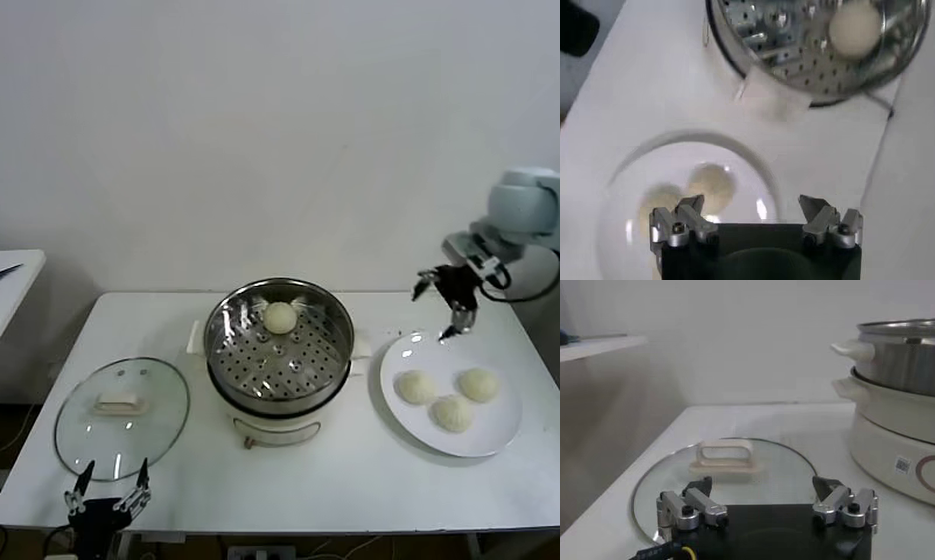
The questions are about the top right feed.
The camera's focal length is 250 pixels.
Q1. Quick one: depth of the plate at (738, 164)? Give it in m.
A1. 0.466 m.

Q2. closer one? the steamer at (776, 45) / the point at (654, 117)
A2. The steamer at (776, 45).

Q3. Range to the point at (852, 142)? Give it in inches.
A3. 21.4 in.

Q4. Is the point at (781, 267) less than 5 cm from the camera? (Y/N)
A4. N.

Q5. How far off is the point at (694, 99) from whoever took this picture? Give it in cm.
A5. 46.8 cm.

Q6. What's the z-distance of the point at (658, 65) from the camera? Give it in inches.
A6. 17.9 in.

